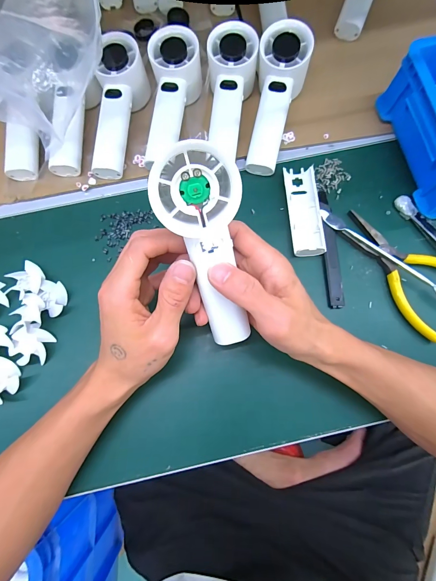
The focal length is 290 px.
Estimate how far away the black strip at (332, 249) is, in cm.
31.1
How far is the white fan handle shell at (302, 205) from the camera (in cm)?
31.7
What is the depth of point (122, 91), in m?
0.303
